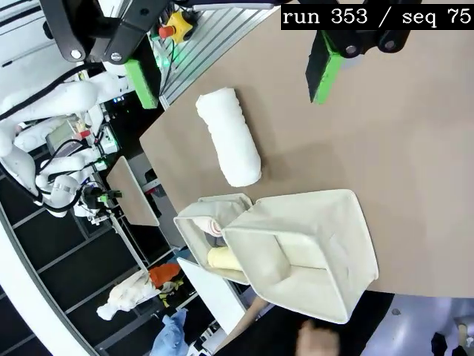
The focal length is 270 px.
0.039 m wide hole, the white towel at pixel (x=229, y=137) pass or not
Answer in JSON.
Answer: {"estimate": false}
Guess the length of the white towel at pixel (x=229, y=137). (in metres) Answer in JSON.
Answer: {"estimate_m": 0.202}
